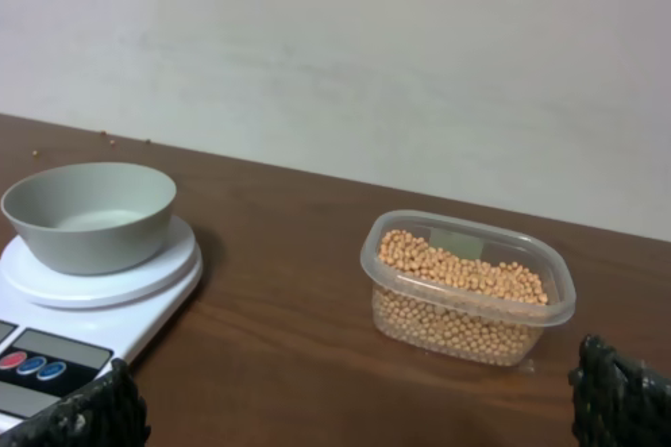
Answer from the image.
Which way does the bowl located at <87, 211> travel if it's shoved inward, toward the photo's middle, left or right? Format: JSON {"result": "right"}
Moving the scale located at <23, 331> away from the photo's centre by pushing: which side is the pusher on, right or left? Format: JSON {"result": "right"}
